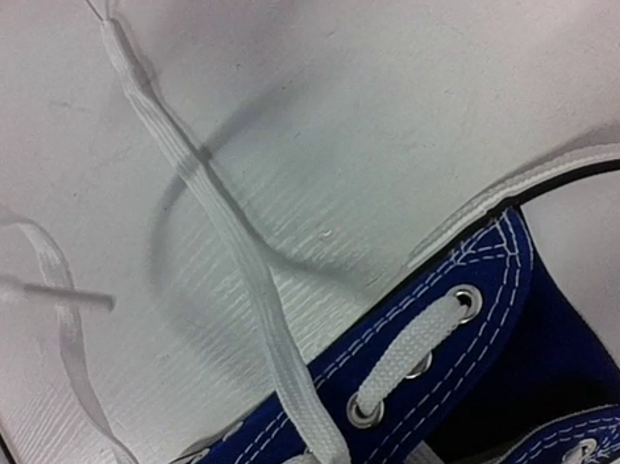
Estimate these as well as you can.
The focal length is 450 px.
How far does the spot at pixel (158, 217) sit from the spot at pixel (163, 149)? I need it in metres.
0.03 metres
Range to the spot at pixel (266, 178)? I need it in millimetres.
170 millimetres
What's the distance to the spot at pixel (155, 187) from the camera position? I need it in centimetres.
19 centimetres
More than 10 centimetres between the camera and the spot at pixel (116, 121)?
yes
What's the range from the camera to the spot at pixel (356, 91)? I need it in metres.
0.16 metres
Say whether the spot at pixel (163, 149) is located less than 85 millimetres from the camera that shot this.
no
